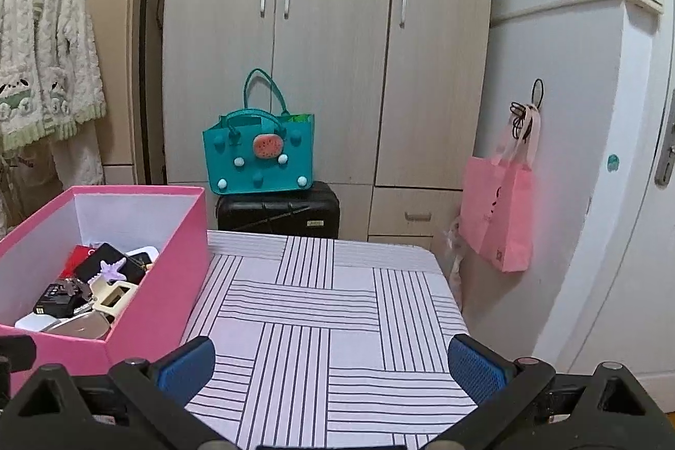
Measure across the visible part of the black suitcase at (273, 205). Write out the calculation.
True size ≈ 35.4 cm
Edges: (217, 202), (339, 210)
Size in pixels = √((339 − 217)² + (210 − 202)²) = 122 px
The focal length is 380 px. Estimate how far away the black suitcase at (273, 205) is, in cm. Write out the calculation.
Depth = focal length × true size ÷ size in pixels = 380 × 35.4 ÷ 122 = 110.3 cm
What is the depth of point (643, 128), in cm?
56.2
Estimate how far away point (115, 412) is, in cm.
7.6
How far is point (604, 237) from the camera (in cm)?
68.4
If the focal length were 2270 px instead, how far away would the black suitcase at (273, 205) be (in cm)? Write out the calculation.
Depth = focal length × true size ÷ size in pixels = 2270 × 35.4 ÷ 122 = 658.7 cm
